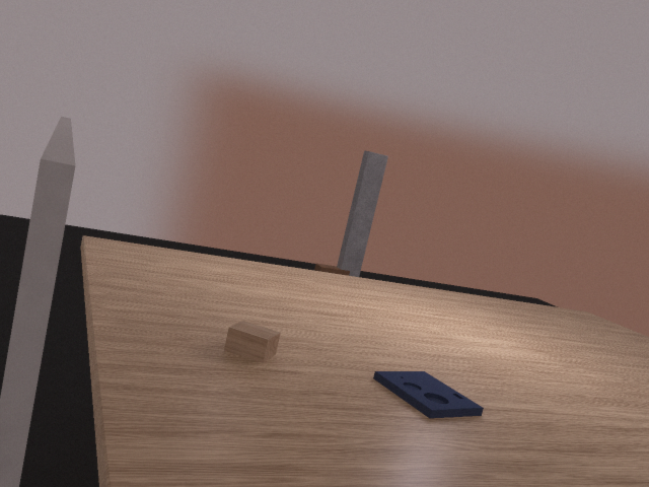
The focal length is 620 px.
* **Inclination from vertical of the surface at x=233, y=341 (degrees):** 0
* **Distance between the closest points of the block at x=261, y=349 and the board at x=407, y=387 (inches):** 6
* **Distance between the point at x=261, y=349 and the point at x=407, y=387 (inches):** 8
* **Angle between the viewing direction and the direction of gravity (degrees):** 82
